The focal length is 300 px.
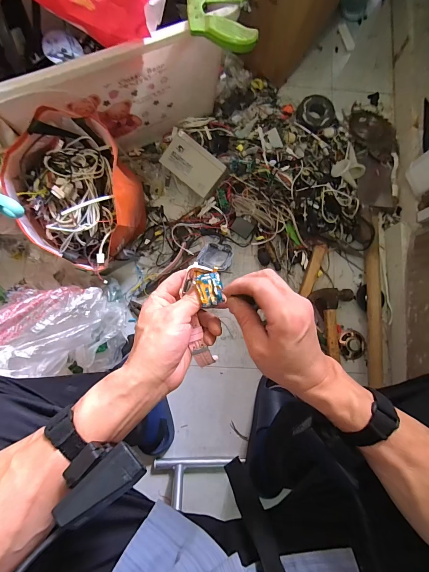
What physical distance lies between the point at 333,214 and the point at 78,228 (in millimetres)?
595

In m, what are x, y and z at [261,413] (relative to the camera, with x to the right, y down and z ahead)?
(0.107, 0.293, 0.679)

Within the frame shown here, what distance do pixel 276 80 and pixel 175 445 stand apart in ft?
3.309

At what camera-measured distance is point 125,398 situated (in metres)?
0.282

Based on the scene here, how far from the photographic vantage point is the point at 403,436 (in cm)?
28.0

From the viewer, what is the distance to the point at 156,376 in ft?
0.942

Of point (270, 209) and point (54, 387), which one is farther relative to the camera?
point (270, 209)

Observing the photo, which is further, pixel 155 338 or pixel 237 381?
pixel 237 381

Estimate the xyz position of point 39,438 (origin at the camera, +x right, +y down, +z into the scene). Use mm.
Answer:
(-161, 140, 272)

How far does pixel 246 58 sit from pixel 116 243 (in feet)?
2.162

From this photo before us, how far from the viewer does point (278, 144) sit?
800mm

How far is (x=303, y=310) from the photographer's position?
0.287 meters

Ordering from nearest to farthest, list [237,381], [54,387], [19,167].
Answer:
[54,387] < [19,167] < [237,381]

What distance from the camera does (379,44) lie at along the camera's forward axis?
0.893 metres

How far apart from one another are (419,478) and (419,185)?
0.672 m

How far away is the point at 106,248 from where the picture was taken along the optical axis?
1.880 ft

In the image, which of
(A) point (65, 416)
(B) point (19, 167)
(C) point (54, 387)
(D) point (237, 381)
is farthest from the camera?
(D) point (237, 381)

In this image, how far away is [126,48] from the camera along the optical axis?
0.511m

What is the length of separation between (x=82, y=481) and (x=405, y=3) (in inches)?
51.21

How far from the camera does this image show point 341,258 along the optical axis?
2.586 feet

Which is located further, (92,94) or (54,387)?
(92,94)

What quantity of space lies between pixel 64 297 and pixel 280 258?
0.513 meters

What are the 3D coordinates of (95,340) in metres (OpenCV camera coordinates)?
(-0.254, 0.116, 0.630)
